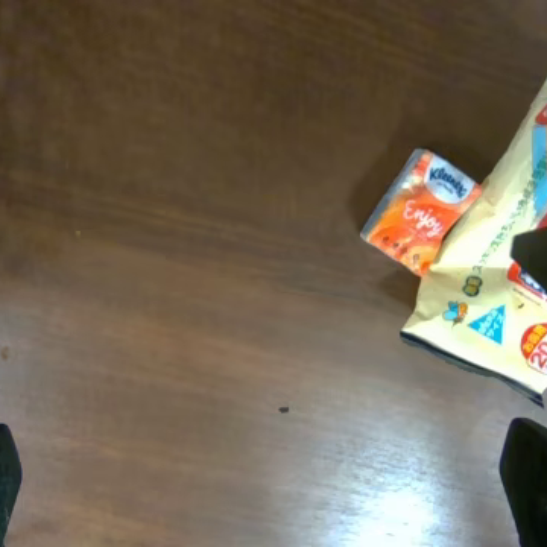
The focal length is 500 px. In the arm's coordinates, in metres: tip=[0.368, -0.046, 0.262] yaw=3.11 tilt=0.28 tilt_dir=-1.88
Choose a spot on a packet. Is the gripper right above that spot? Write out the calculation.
Packet: at (433, 192)
Going straight down, the gripper lands at: (234, 251)
Offset right in the image ≈ 0.136 m
Offset up in the image ≈ 0.045 m
Image right, in the arm's axes = (cos(yaw), sin(yaw)) = (cos(3.11), sin(3.11)) = (-1.000, 0.032)
Image up, in the arm's axes = (-sin(yaw), cos(yaw)) = (-0.032, -1.000)
Move = offset right · image right + offset up · image up = 0.136 · (-1.000, 0.032) + 0.045 · (-0.032, -1.000) = (-0.137, -0.041) m
Goal = tip + move = (0.368, -0.046) + (-0.137, -0.041) = (0.231, -0.087) m
Length of the move = √((-0.137)² + (-0.041)²) = 0.143 m
Lined up (within 0.02 m)? 0.143 ≥ 0.02, so no
